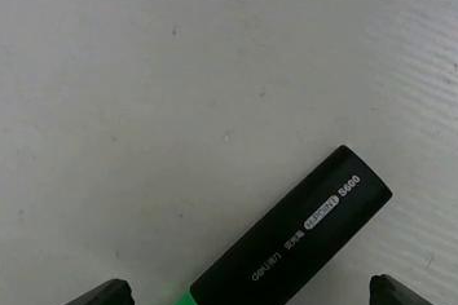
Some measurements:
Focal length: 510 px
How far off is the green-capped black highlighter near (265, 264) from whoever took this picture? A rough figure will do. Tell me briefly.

17 cm, roughly.

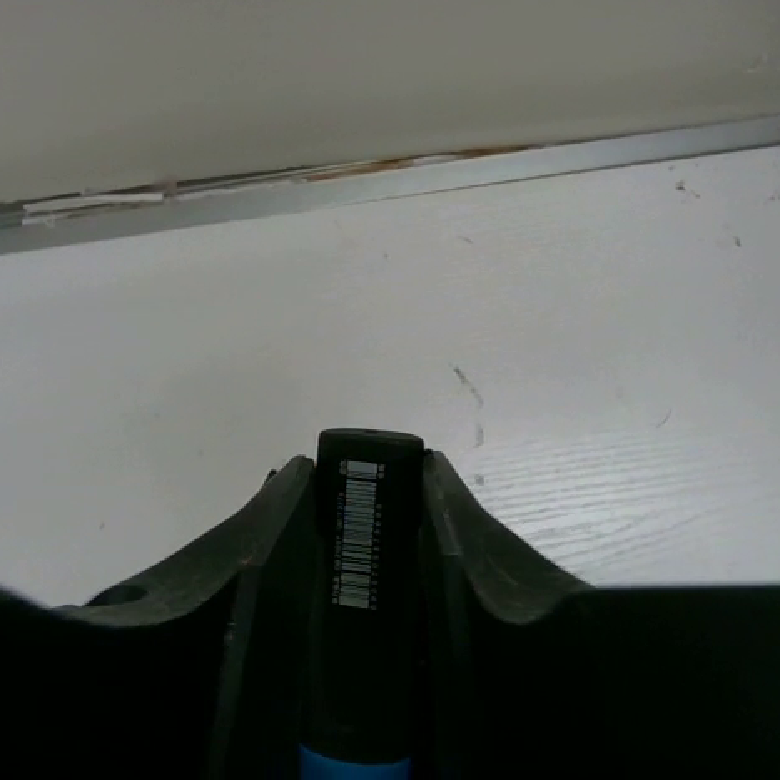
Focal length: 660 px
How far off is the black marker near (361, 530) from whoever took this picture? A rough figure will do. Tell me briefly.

13 cm, roughly.

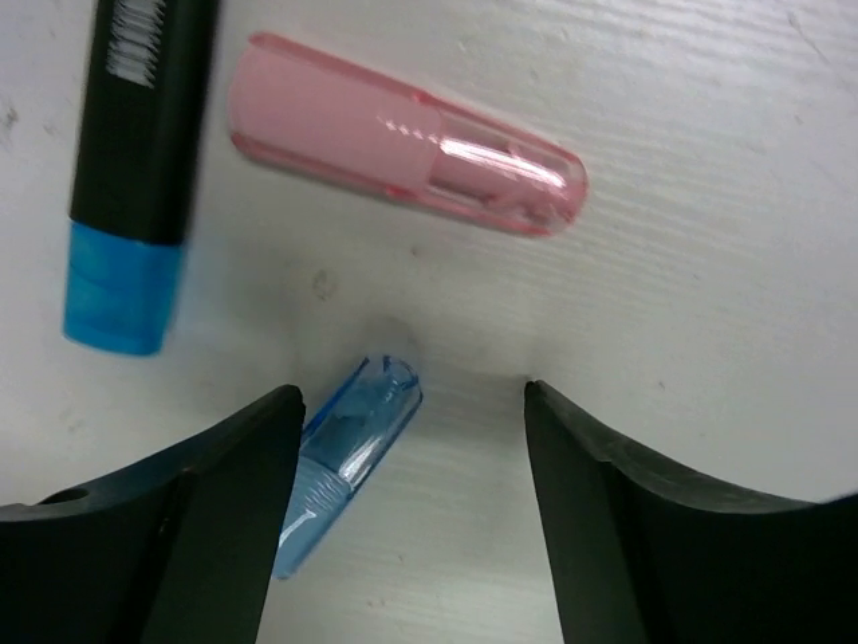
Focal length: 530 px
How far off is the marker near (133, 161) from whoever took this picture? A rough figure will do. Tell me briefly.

12 cm, roughly.

